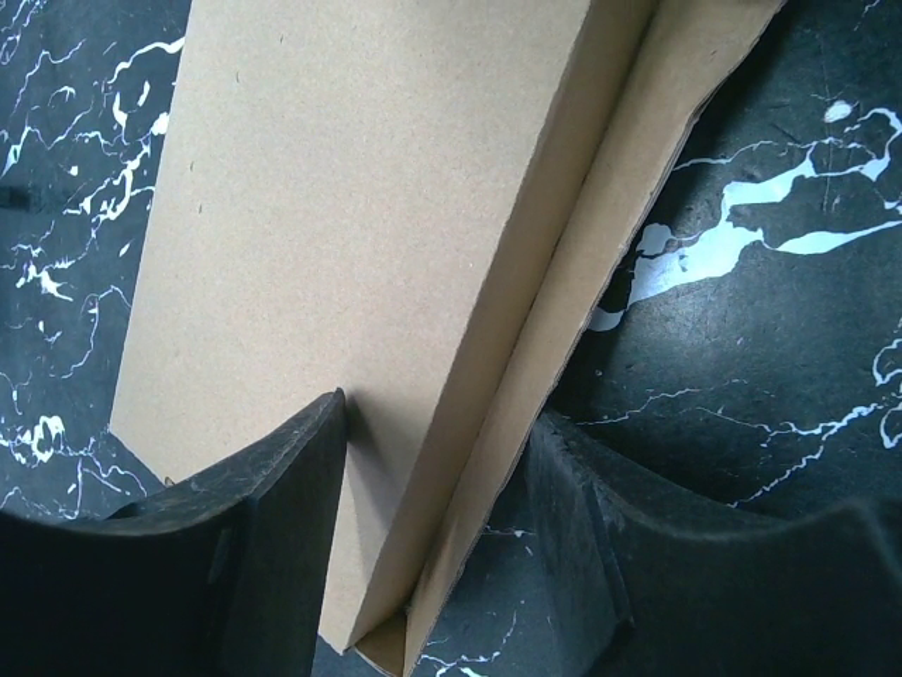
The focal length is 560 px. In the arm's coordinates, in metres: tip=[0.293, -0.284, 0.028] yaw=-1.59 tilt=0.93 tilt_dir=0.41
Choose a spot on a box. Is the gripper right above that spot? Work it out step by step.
Box: pixel (409, 186)
Spot straight below the gripper: (434, 412)
Offset right in the picture ≈ 0.002 m
Offset up in the picture ≈ 0.057 m
Picture right, in the arm's axes = (cos(yaw), sin(yaw)) = (cos(-1.59), sin(-1.59)) = (-0.019, -1.000)
Picture up, in the arm's axes = (-sin(yaw), cos(yaw)) = (1.000, -0.019)
Move = offset right · picture right + offset up · picture up = 0.002 · (-0.019, -1.000) + 0.057 · (1.000, -0.019) = (0.057, -0.003) m
New position = tip + move = (0.293, -0.284) + (0.057, -0.003) = (0.350, -0.287) m
Length of the move = √(0.057² + (-0.003)²) = 0.057 m
Lined up (within 0.02 m)? 0.057 ≥ 0.02, so no
